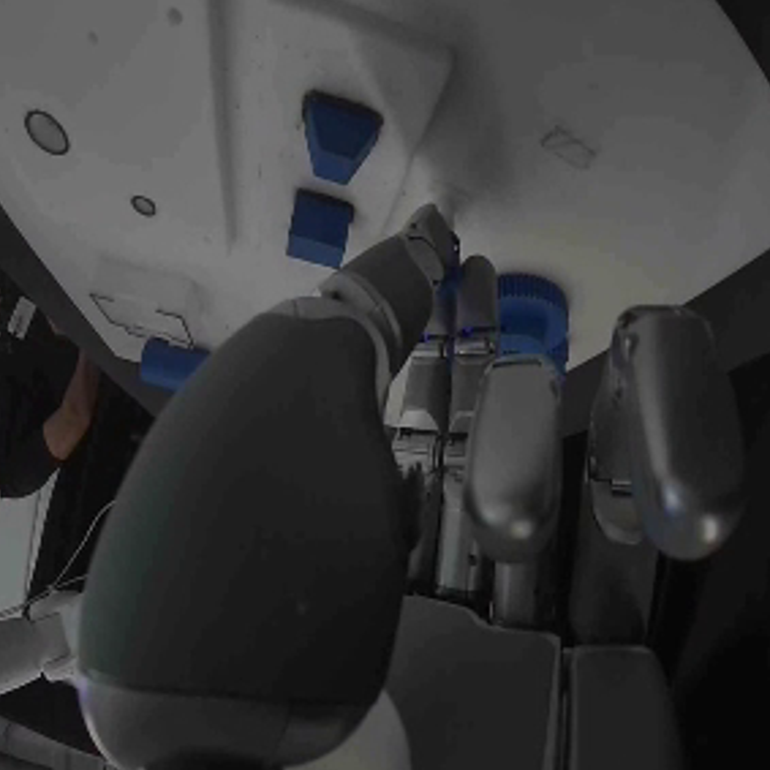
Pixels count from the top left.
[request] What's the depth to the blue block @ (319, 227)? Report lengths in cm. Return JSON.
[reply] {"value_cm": 12.6}
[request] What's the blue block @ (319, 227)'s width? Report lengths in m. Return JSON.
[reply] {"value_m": 0.019}
